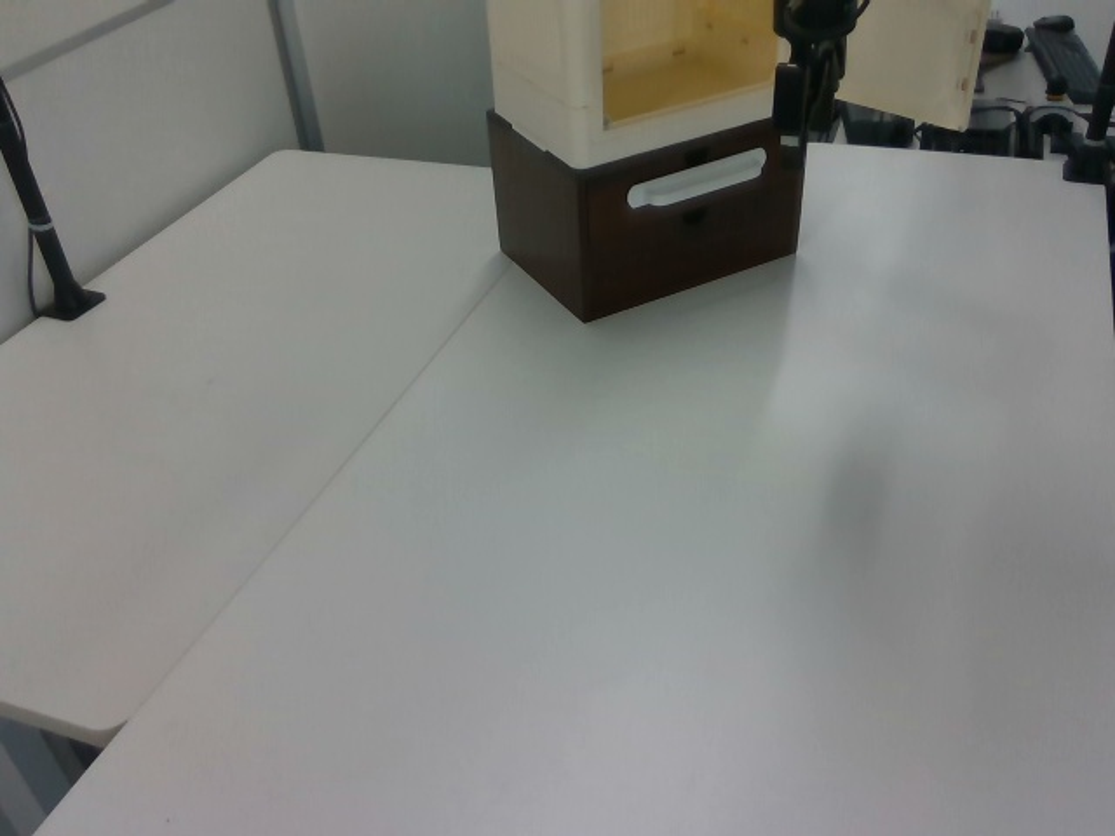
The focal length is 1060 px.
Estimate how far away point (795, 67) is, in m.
0.940
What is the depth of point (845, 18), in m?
0.939
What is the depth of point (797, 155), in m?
0.995
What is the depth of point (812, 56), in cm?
95.5
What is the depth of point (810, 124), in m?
1.076
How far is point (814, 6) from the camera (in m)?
0.929
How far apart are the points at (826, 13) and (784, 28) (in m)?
0.040
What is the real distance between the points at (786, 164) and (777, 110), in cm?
6.2
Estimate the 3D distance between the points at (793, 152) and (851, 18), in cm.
12.4
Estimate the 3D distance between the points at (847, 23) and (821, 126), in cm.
14.0
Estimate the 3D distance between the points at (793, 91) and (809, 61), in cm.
3.0
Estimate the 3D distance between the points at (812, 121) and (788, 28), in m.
0.139
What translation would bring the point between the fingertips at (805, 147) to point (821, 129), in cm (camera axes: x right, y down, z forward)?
2.2, -2.5, 2.8
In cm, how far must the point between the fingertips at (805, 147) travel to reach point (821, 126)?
4.4
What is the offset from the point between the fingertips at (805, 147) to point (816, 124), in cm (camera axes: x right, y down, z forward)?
1.7, -3.0, 2.7
